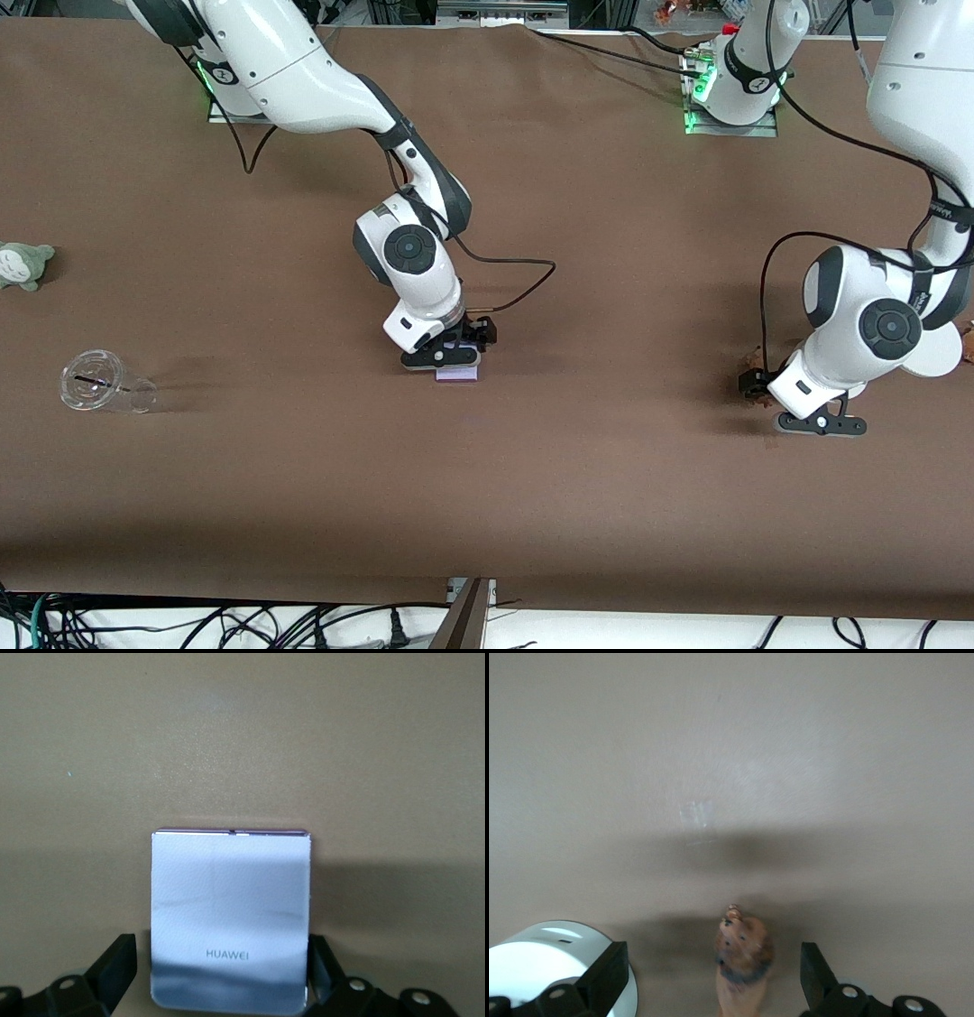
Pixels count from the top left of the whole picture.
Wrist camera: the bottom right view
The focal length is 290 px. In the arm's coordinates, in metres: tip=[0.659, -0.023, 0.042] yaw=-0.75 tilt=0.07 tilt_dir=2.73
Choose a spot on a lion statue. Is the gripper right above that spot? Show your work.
Lion statue: at (743, 952)
Spot straight below the gripper: (716, 944)
Error right in the picture: about 0.016 m
Error up in the picture: about -0.001 m
Picture right, in the arm's axes = (cos(yaw), sin(yaw)) = (cos(-0.75), sin(-0.75)) = (0.732, -0.682)
Picture up, in the arm's axes = (-sin(yaw), cos(yaw)) = (0.682, 0.732)
Move = error right * picture right + error up * picture up = 0.016 * (0.732, -0.682) + (-0.001) * (0.682, 0.732) = (0.011, -0.012) m
Target = tip + move = (0.659, -0.023) + (0.011, -0.012) = (0.670, -0.035) m
Length of the move = sqrt(0.011^2 + (-0.012)^2) = 0.016 m
Lined up (within 0.02 m)? 0.016 < 0.02, so yes
